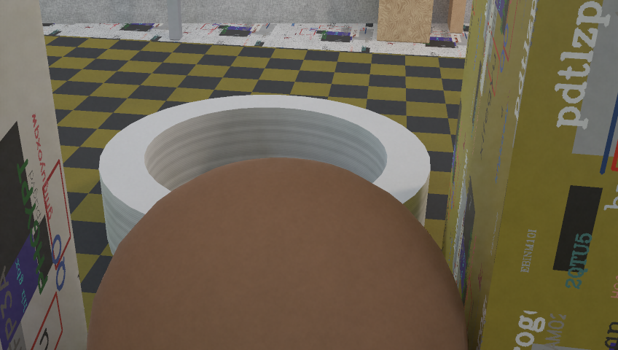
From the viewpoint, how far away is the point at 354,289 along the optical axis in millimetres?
101

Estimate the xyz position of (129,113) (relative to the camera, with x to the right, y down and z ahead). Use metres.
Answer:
(-0.079, -0.027, 0.315)

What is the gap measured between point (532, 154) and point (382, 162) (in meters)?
0.13

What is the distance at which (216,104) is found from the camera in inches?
10.25

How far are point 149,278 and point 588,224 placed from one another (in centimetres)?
6.5

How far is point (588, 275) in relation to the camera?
107mm

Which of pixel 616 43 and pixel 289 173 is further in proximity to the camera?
pixel 289 173

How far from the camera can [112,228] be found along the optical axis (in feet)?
0.68

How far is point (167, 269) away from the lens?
0.341ft

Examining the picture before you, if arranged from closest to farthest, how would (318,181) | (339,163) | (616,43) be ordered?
(616,43) → (318,181) → (339,163)

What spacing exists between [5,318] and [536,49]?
92 mm

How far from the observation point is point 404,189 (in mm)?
204

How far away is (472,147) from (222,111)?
0.400 ft

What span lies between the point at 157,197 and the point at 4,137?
3.21 inches

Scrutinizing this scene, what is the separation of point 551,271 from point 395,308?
0.03 m

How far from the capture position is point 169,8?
8.384ft

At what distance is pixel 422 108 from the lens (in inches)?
12.93

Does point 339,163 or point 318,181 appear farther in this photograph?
point 339,163

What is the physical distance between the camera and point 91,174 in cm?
26.1

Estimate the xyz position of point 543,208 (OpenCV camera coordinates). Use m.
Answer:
(0.034, 0.005, 0.103)

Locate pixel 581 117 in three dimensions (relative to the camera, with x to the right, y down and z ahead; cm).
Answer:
(3.7, -0.8, 9.6)

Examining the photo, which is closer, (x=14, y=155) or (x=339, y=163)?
(x=14, y=155)

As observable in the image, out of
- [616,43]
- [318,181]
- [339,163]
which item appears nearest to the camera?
[616,43]
